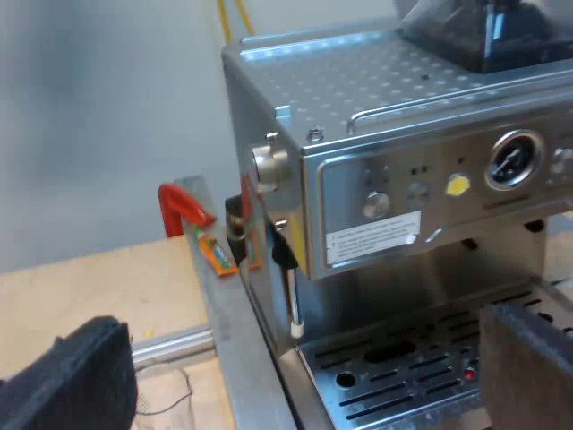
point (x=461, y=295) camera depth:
60 cm
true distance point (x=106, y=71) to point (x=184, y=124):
18 cm
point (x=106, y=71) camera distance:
105 cm
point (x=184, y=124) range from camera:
115 cm
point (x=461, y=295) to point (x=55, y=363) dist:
55 cm
